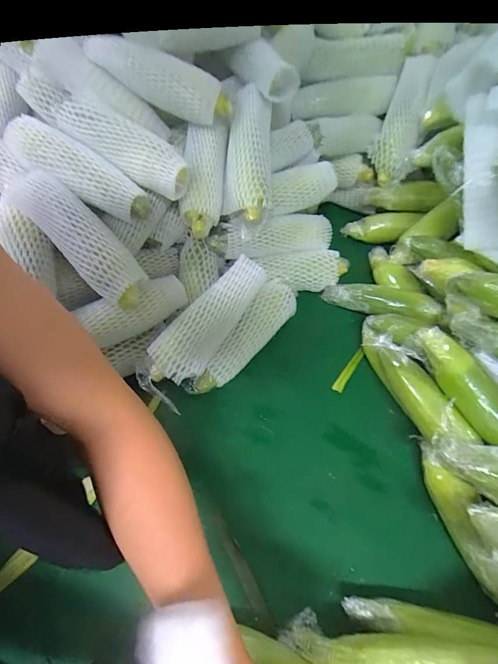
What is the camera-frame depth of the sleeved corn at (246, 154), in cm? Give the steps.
Edges: (254, 85), (245, 223)
Actual span across the line of sight ~ 22.0 cm
Apparent span = sqrt((254 - 245)**2 + (223 - 85)**2) = 138 px
Focal length ~ 370 px
Distance = focal length * actual span / apparent span = 370 * 22.0 / 138 = 59.0 cm
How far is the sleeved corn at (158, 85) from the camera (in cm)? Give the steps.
Edges: (84, 42), (232, 113)
Actual span across the line of sight ~ 25.0 cm
Apparent span = sqrt((232 - 84)**2 + (113 - 42)**2) = 164 px
Distance = focal length * actual span / apparent span = 370 * 25.0 / 164 = 56.4 cm
